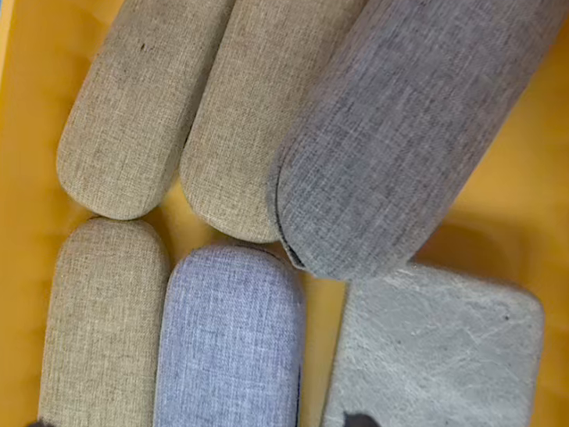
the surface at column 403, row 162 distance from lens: 18.4 cm
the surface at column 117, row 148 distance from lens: 23.8 cm
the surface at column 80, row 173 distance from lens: 24.3 cm
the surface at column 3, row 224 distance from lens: 22.8 cm
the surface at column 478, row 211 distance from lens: 24.2 cm
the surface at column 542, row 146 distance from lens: 23.7 cm
